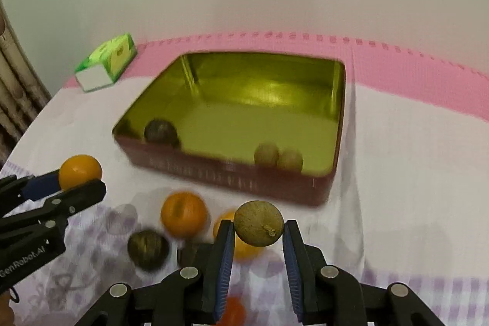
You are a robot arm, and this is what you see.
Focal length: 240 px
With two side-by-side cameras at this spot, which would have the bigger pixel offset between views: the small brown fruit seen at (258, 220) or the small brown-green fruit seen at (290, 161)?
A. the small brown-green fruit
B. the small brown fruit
B. the small brown fruit
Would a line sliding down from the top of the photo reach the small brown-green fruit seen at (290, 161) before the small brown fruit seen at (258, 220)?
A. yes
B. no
A. yes
